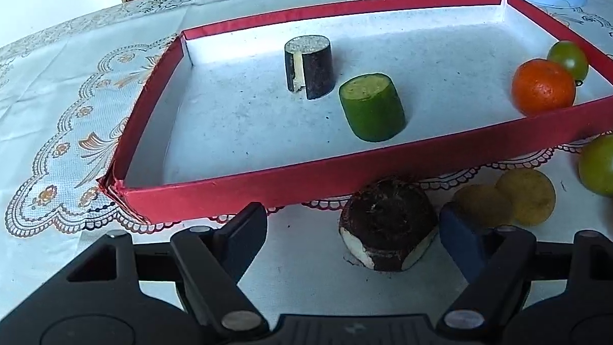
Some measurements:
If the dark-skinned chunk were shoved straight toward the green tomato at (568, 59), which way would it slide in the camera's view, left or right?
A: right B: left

A: right

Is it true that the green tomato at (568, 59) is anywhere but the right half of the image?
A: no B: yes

A: no

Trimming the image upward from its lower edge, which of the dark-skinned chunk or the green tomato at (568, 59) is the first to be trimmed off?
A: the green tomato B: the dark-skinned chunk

B: the dark-skinned chunk

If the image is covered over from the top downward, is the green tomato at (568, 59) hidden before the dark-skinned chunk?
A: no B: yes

B: yes

